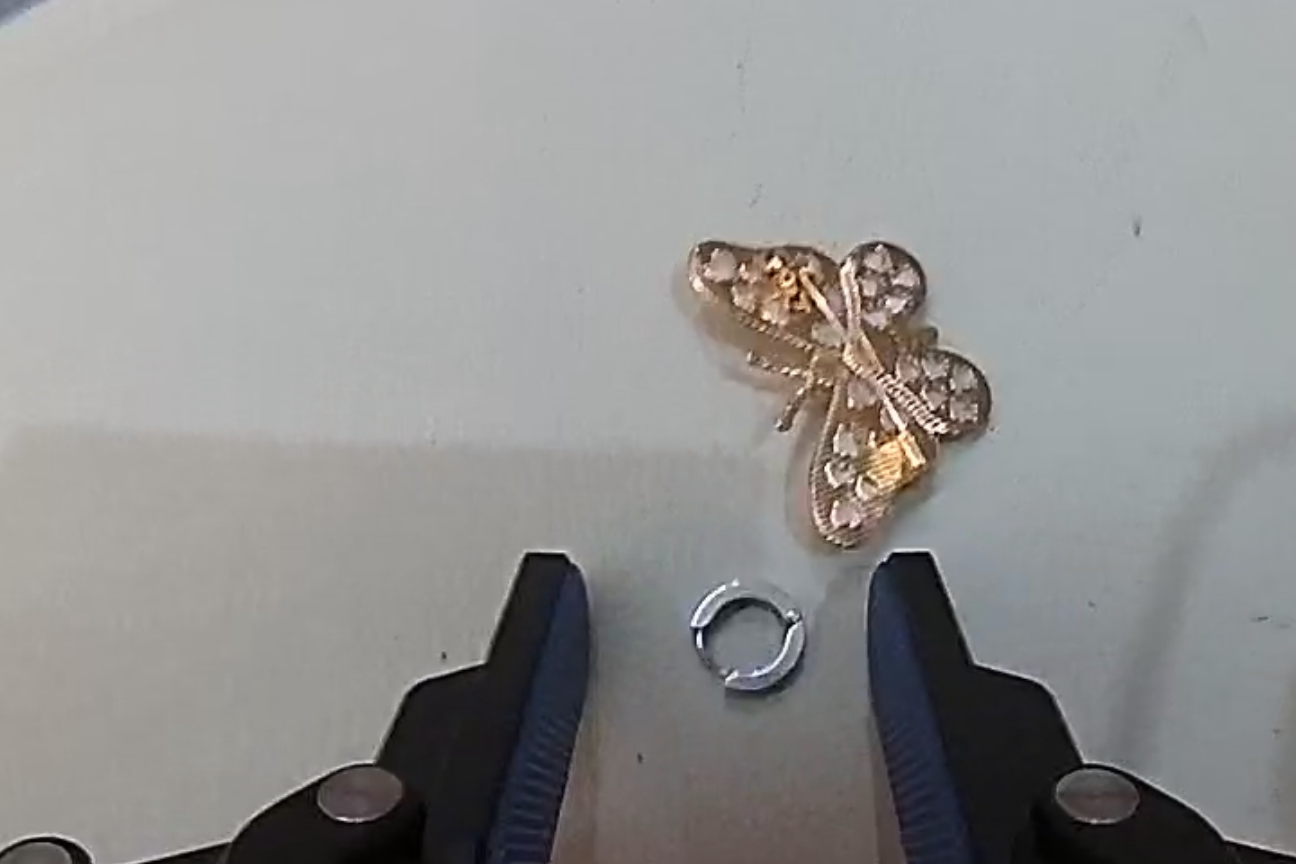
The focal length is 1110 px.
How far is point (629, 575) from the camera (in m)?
0.129
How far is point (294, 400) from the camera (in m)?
0.137
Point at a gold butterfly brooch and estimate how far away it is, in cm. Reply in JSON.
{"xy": [836, 333], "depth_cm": 13.8}
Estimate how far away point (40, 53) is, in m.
0.159
